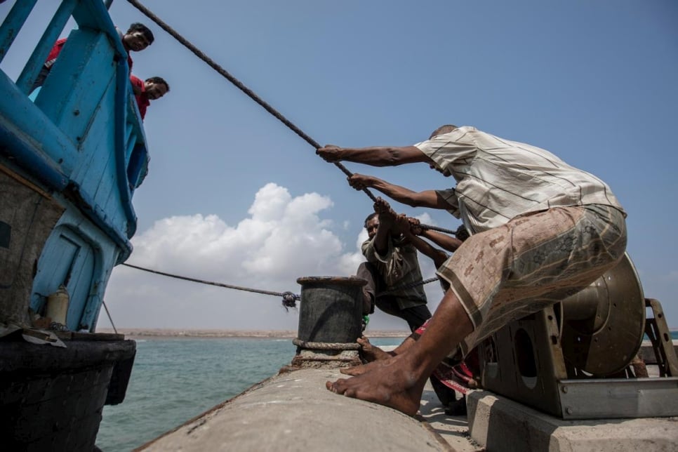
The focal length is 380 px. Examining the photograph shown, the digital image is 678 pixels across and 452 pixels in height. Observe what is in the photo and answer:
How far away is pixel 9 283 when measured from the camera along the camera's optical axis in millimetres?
2352

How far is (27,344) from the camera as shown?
2152 millimetres

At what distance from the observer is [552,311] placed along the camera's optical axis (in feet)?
6.69

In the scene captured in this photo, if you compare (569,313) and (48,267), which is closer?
(569,313)

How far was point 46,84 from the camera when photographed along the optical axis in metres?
3.03

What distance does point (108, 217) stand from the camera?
4.06 m

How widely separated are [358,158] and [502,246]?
149 cm

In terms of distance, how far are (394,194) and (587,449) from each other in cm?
208

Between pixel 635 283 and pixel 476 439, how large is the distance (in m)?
1.36

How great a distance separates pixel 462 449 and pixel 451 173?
5.64ft

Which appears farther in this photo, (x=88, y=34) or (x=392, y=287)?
(x=392, y=287)

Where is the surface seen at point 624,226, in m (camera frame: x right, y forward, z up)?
(1.45, 1.92, 0.00)

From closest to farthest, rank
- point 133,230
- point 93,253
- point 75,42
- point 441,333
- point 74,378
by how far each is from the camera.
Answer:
point 441,333 → point 74,378 → point 75,42 → point 93,253 → point 133,230

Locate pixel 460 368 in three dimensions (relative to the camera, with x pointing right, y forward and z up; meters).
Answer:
(1.22, 3.77, -1.43)

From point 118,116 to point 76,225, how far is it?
3.82 ft

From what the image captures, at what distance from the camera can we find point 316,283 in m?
3.01

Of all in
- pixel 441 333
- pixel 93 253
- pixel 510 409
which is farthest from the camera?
pixel 93 253

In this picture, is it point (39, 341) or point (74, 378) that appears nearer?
point (39, 341)

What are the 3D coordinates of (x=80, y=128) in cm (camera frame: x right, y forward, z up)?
(-220, 320, 83)

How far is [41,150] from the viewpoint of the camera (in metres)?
2.60

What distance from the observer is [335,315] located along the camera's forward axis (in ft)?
9.52

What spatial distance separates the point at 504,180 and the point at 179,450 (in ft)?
6.48

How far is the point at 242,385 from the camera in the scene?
13.7m
